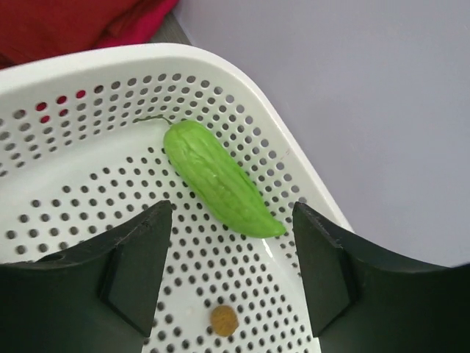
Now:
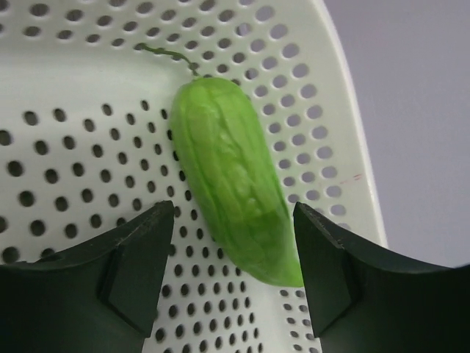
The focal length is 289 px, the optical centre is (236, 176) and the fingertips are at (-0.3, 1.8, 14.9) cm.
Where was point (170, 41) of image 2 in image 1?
[150, 111]
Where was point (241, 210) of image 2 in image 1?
[216, 194]
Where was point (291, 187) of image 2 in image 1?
[257, 170]
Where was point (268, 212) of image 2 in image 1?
[234, 191]
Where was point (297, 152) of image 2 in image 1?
[251, 148]
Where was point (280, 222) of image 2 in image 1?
[246, 195]
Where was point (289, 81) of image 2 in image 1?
[228, 107]
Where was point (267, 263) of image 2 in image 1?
[245, 222]
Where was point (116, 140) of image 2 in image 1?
[138, 174]
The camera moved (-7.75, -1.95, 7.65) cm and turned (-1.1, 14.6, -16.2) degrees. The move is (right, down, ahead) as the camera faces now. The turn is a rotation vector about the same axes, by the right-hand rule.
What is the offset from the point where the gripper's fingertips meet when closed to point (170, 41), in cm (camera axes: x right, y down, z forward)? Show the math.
In image 1: (150, 111)
Lens distortion: small
Without the rotation = (150, 111) rotated by (1.1, -14.6, 16.2) degrees = (88, 63)
Parallax in x = 88 - 170 = -82 px
Pixels from centre = 88 - 236 = -148 px
Depth = (focal length * move right - pixels from centre * move ahead) / parallax = (289 * (-7.75) - (-148) * 7.65) / (-82) = (-2239.75 - (-1132.2)) / (-82) = -1107.55 / (-82) = 13.5 cm
Right of the camera = (x - centre x) * depth / focal length = (170 - 236) * 13.5 / 289 = -3.1 cm
Down from the camera = (y - centre y) * depth / focal length = (41 - 176) * 13.5 / 289 = -6.3 cm
From the fingertips = (right, down, depth) - fingertips = (-3.1, -6.3, 13.5) - (-0.3, 1.8, 14.9) = (-2.8, -8.1, -1.4) cm
Between the fingers? no
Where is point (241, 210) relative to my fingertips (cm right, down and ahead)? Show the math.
In image 1: (216, 194)
Lens distortion: small
Without the rotation = (216, 194) rotated by (1.1, -14.6, 16.2) degrees = (136, 172)
Parallax in x = 136 - 241 = -105 px
Pixels from centre = 136 - 236 = -100 px
Depth = (focal length * move right - pixels from centre * move ahead) / parallax = (289 * (-7.75) - (-100) * 7.65) / (-105) = (-2239.75 - (-765)) / (-105) = -1474.75 / (-105) = 14.0 cm
Right of the camera = (x - centre x) * depth / focal length = (241 - 236) * 14.0 / 289 = 0.2 cm
Down from the camera = (y - centre y) * depth / focal length = (210 - 176) * 14.0 / 289 = 1.6 cm
From the fingertips = (right, down, depth) - fingertips = (0.2, 1.6, 14.0) - (-0.3, 1.8, 14.9) = (0.5, -0.2, -0.9) cm
Between the fingers? yes
